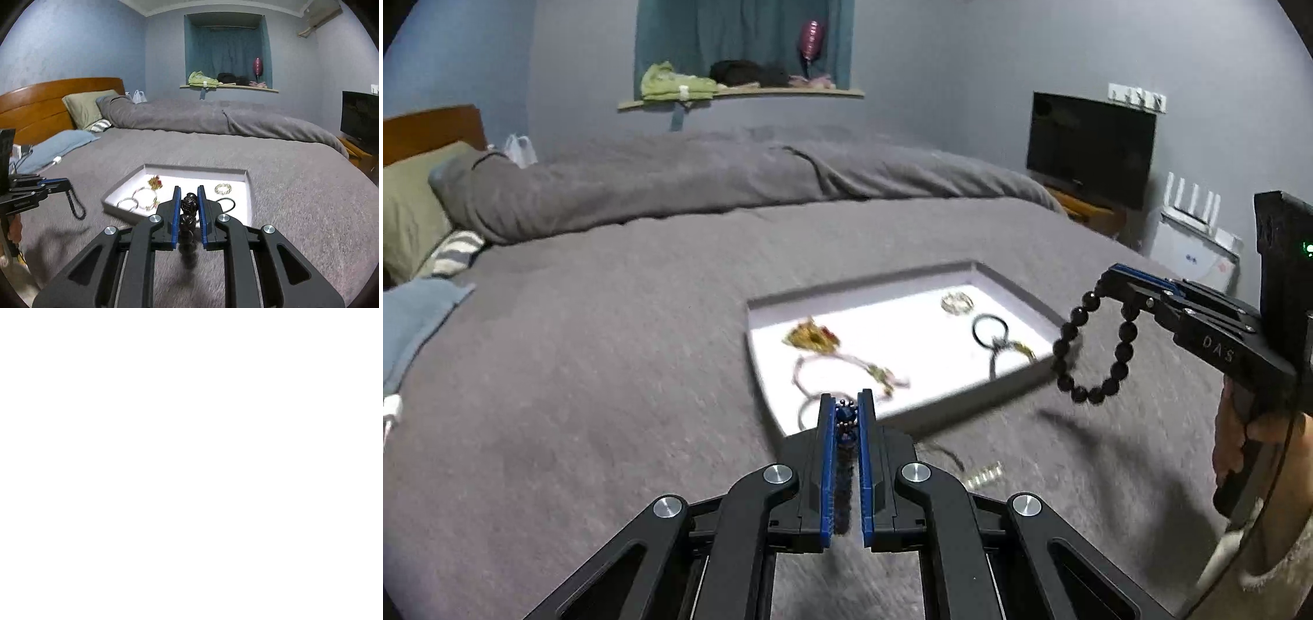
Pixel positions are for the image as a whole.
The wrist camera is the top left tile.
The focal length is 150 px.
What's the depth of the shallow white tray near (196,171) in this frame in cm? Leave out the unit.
37.9
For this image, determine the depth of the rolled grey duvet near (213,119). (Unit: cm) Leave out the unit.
81.5
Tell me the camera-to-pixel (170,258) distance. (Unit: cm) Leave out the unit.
17.1
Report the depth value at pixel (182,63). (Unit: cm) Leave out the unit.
210.6
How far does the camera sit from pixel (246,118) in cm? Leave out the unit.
75.5
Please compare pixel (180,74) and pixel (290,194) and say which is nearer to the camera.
pixel (290,194)
